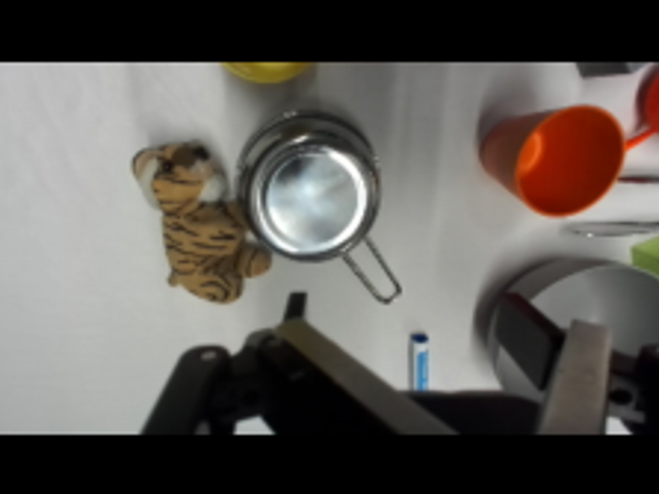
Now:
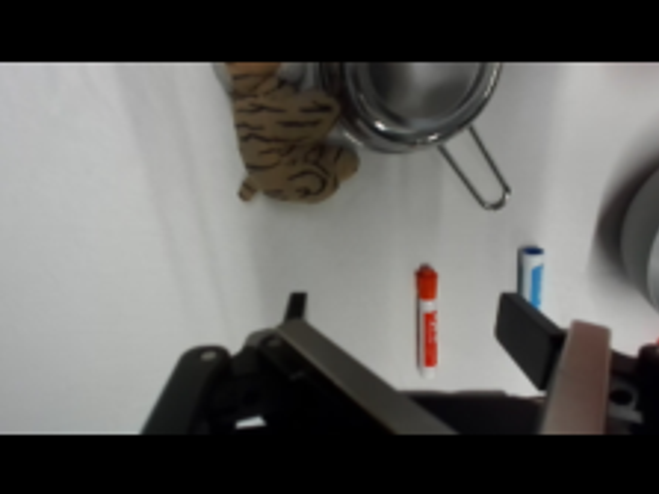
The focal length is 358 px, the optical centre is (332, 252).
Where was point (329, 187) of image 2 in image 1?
[232, 296]
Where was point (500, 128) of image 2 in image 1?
[391, 241]
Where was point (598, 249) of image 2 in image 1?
[475, 338]
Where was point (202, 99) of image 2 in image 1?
[141, 201]
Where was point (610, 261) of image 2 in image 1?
[485, 348]
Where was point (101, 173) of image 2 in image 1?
[47, 252]
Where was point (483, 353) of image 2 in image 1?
hidden
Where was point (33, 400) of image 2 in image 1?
out of view
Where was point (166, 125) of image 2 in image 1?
[108, 219]
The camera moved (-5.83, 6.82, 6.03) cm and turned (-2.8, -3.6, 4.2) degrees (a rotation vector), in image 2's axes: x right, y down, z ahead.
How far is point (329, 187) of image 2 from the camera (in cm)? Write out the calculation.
Same point in image 1: (232, 296)
Lens distortion: small
Corrected for the turn = (232, 296) rotated by (2.8, 3.6, -4.2) degrees = (259, 284)
Disparity in y = 284 − 187 = 97 px
Pixels from centre = 284 − 252 = 32 px
Depth = (focal length × move down − pixels from centre × move ahead) ÷ disparity = (358 × 6.82 − 32 × 6.03) ÷ 97 = (2441.56 − 192.96) ÷ 97 = 2248.6 ÷ 97 = 23.2 cm
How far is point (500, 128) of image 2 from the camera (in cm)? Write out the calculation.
Same point in image 1: (391, 241)
Lens distortion: small
Corrected for the turn = (391, 241) rotated by (2.8, 3.6, -4.2) degrees = (413, 218)
Disparity in y = 218 − 128 = 90 px
Pixels from centre = 218 − 252 = -34 px
Depth = (focal length × move down − pixels from centre × move ahead) ÷ disparity = (358 × 6.82 − (-34) × 6.03) ÷ 90 = (2441.56 − (-205.02)) ÷ 90 = 2646.58 ÷ 90 = 29.4 cm
